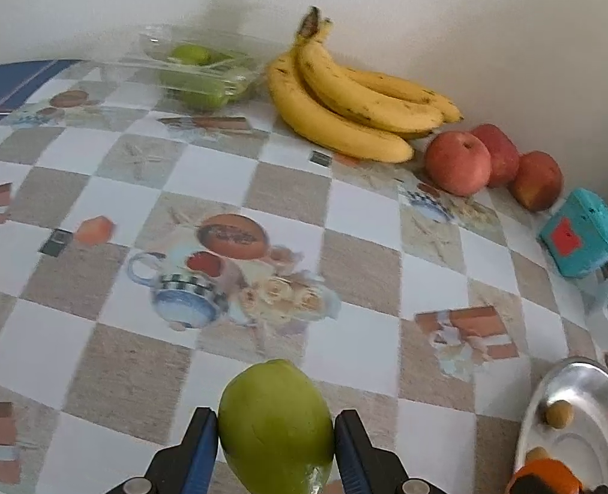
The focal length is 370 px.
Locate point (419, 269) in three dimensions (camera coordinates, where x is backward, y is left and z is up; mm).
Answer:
(-293, -95, -16)

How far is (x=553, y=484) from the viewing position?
0.114m

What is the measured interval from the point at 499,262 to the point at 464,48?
275 mm

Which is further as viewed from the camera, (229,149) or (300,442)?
(229,149)

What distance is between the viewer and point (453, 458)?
0.656ft

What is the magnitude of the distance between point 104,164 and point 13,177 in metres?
0.091

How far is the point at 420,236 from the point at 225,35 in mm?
346

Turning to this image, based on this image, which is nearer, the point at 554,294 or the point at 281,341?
the point at 281,341

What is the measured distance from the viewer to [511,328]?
28.3 centimetres

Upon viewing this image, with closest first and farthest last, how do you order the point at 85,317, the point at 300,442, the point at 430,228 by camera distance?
1. the point at 300,442
2. the point at 85,317
3. the point at 430,228

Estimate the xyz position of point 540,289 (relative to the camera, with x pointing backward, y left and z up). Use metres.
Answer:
(-0.329, -0.249, -0.032)

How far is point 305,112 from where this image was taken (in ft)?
1.149

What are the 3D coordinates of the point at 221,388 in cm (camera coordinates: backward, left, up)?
(-19.7, 4.7, -8.0)

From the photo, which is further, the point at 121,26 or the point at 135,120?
the point at 121,26

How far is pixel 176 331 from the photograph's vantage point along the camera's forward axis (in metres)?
0.212

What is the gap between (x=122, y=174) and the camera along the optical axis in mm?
282

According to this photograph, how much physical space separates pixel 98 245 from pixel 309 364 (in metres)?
0.170

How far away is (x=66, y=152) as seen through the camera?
0.283m

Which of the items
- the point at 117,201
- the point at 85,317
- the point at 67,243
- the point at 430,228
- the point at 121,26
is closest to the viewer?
the point at 85,317

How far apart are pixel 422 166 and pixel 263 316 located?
0.272 m

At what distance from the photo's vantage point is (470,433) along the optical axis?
215mm

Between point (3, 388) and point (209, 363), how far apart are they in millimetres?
135

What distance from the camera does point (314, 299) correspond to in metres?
0.251
